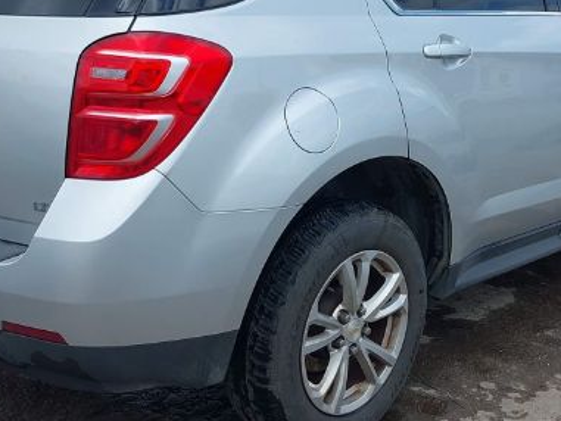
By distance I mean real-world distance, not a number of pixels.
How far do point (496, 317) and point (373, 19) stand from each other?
5.79 feet

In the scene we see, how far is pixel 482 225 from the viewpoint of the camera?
355 centimetres

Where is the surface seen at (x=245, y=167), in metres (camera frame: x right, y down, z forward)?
(-0.09, -0.11, 2.62)

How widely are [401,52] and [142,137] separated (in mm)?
977

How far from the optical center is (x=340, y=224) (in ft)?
9.57

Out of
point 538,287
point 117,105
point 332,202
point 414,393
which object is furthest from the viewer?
point 538,287

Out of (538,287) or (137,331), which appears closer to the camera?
(137,331)

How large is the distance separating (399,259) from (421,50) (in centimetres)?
67

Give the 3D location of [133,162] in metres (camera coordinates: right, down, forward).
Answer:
(-0.36, -0.12, 2.50)

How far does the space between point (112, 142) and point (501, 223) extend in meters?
1.69

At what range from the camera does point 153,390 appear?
358 centimetres

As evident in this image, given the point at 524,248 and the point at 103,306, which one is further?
the point at 524,248

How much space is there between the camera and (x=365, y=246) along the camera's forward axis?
9.88 ft

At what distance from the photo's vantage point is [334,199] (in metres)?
3.02

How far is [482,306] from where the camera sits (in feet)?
14.5

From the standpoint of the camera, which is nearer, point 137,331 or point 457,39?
point 137,331

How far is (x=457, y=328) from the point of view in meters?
4.17

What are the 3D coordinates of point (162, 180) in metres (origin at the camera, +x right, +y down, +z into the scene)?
(-0.29, -0.08, 2.51)

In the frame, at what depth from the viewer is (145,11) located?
2.57m

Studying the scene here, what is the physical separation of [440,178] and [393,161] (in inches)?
9.2

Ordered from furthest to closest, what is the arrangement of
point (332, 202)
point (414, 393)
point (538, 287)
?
point (538, 287)
point (414, 393)
point (332, 202)

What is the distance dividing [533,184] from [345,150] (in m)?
1.18

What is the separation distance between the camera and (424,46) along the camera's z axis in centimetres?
317
